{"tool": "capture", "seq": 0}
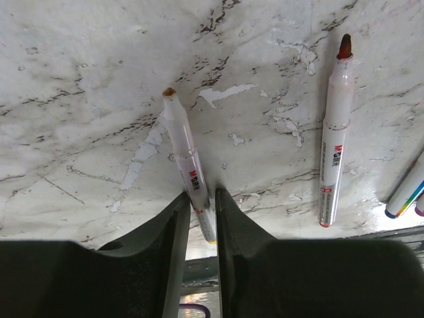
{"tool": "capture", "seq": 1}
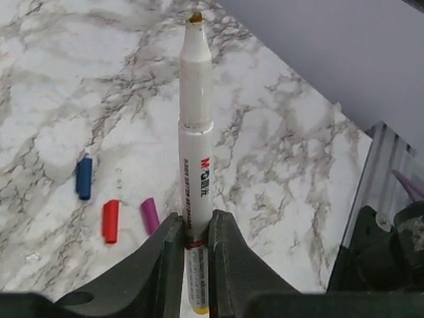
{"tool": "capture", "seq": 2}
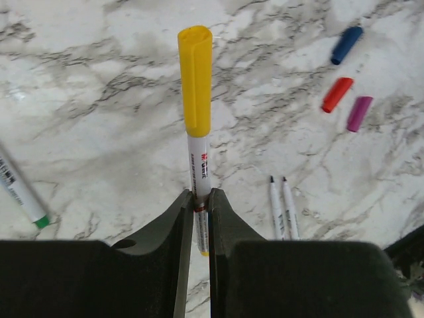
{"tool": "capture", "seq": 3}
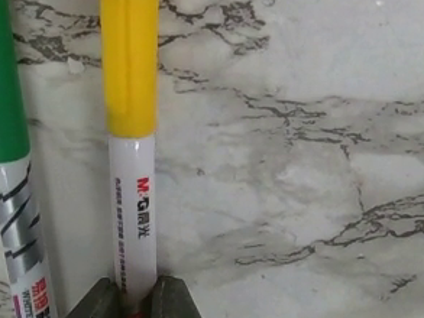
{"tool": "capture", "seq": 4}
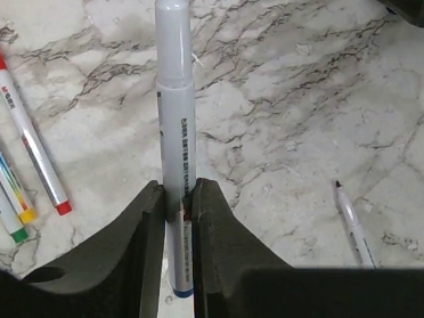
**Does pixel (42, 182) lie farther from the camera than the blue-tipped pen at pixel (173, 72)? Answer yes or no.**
Yes

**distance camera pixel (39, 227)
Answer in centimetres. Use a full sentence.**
Relative to the camera, pixel (39, 227) sits at a depth of 29.6 centimetres.

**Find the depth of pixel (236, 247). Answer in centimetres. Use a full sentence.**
The camera's distance to pixel (236, 247) comes out to 9.0 centimetres.

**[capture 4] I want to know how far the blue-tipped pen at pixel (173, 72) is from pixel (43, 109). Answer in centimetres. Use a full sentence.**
The straight-line distance between the blue-tipped pen at pixel (173, 72) and pixel (43, 109) is 20.7 centimetres.

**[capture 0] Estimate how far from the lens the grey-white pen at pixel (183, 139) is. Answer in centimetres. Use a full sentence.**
The z-distance from the camera to the grey-white pen at pixel (183, 139) is 10.2 centimetres.

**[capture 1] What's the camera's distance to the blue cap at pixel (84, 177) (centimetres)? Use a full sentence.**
From where the picture was taken, the blue cap at pixel (84, 177) is about 38.9 centimetres away.

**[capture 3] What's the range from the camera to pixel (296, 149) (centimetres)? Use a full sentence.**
The distance from the camera to pixel (296, 149) is 14.1 centimetres.

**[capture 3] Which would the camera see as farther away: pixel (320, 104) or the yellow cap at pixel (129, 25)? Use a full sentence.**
Ranking pixel (320, 104) and the yellow cap at pixel (129, 25) by depth, the farther comes out as pixel (320, 104).

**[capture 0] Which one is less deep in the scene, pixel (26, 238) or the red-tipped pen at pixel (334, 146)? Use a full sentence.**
From the camera's viewpoint, the closer of pixel (26, 238) and the red-tipped pen at pixel (334, 146) is the red-tipped pen at pixel (334, 146).

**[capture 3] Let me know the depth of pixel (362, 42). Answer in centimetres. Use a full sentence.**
Measured from the camera, pixel (362, 42) is 13.4 centimetres away.

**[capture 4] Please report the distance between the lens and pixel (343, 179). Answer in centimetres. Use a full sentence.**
Pixel (343, 179) has a depth from the camera of 32.4 centimetres.

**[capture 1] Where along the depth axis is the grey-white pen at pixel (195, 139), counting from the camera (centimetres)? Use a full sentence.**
Measured from the camera, the grey-white pen at pixel (195, 139) is 11.3 centimetres away.

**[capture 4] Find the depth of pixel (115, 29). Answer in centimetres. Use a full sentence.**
Measured from the camera, pixel (115, 29) is 29.3 centimetres away.

